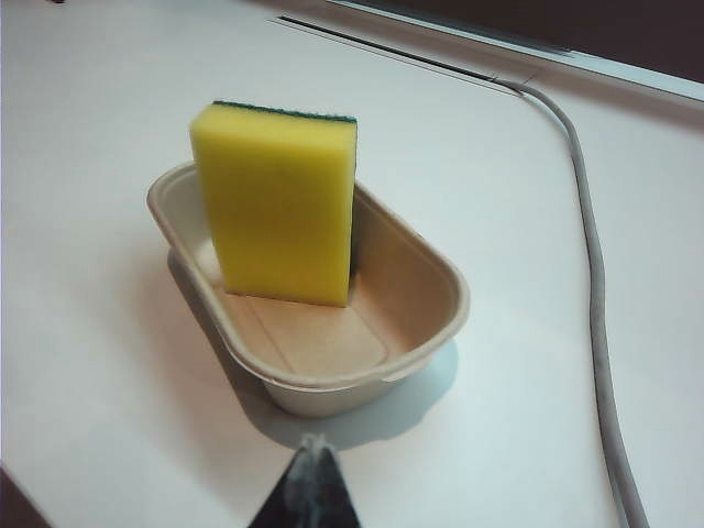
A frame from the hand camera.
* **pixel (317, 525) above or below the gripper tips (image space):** below
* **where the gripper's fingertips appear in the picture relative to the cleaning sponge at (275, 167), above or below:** below
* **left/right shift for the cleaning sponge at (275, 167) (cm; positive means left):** +3.0
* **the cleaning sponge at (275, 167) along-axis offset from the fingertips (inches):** 5.6
